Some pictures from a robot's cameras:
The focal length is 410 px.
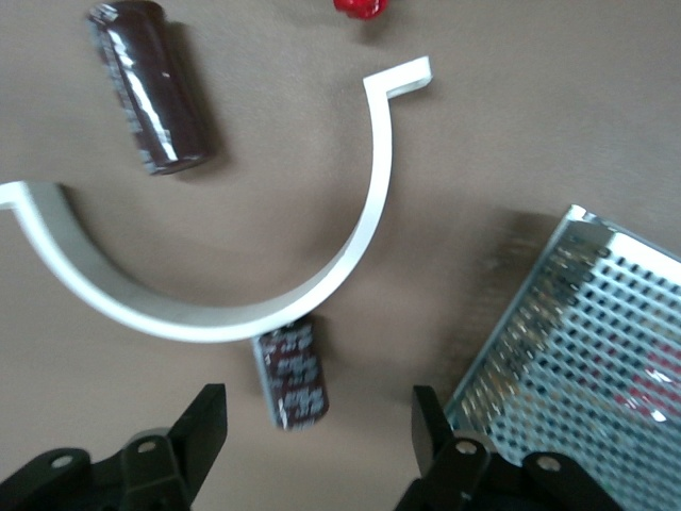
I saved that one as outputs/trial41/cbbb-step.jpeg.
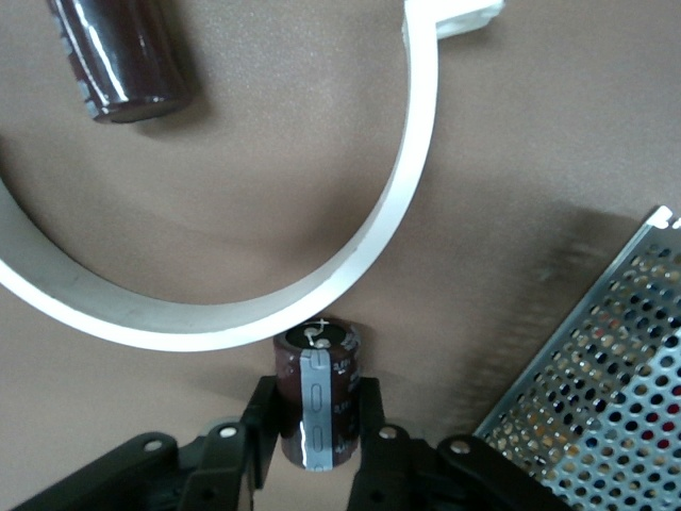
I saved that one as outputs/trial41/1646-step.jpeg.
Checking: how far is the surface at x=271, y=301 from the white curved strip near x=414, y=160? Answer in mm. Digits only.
69
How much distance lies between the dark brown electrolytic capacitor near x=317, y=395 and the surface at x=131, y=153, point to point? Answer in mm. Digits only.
106
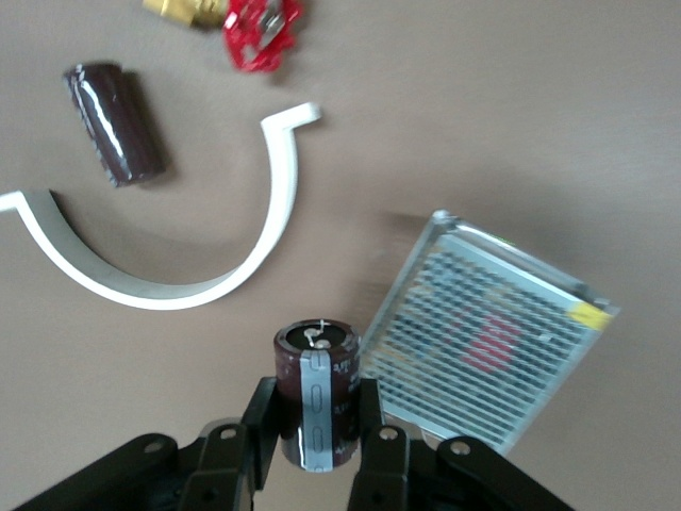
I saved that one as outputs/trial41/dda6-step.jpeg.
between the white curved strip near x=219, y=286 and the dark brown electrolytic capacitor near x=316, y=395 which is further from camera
white curved strip
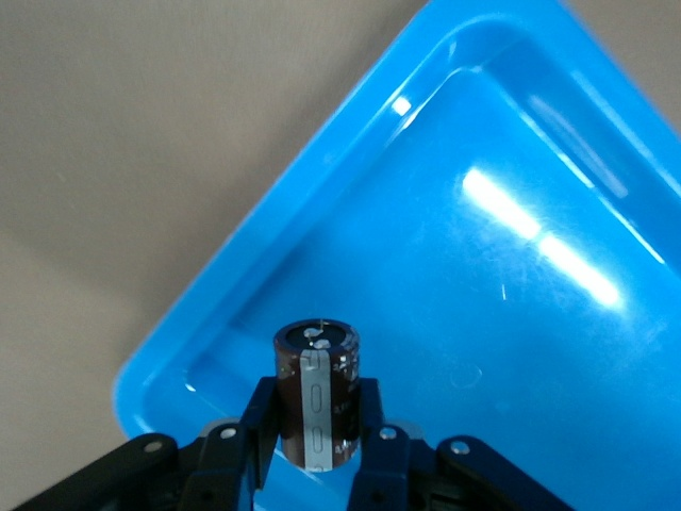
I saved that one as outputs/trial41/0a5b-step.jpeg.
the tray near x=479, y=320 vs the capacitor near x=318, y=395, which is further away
tray
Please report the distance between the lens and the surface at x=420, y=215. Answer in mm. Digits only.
189
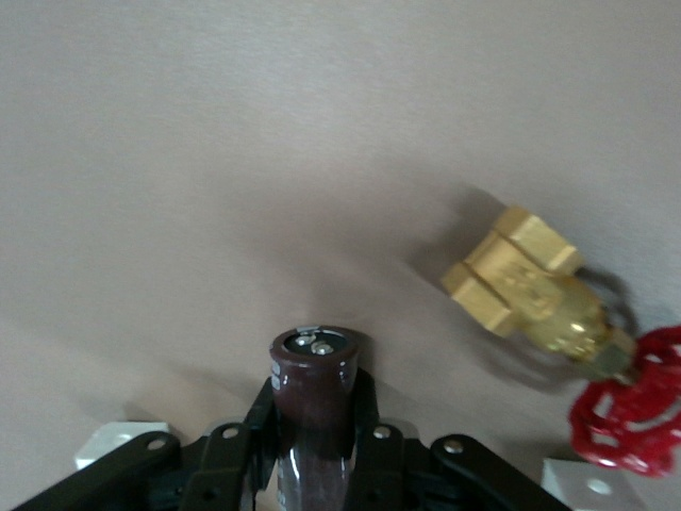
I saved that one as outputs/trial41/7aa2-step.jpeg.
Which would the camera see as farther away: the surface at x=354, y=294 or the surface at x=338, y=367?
surface at x=354, y=294
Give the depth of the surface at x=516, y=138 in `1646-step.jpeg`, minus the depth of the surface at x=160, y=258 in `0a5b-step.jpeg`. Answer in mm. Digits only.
-65
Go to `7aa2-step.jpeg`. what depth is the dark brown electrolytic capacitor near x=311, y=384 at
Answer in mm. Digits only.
127
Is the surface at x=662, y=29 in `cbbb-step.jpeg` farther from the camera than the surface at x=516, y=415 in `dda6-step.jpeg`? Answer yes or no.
no
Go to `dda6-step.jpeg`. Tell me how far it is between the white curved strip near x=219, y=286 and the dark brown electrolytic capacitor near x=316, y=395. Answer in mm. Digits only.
123
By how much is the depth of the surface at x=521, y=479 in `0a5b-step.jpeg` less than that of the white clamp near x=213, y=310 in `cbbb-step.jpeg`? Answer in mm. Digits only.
106
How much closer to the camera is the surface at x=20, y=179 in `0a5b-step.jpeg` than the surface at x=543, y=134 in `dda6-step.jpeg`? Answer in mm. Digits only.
32
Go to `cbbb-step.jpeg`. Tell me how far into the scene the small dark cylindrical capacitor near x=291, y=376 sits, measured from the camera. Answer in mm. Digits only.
186
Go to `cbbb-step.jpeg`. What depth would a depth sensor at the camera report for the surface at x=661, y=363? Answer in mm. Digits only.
162
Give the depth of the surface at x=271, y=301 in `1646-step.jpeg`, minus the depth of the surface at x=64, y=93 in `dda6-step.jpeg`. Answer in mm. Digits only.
-89
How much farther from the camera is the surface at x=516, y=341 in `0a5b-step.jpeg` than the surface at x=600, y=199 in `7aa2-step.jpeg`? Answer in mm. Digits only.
73
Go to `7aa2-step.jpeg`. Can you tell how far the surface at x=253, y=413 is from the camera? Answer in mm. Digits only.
132
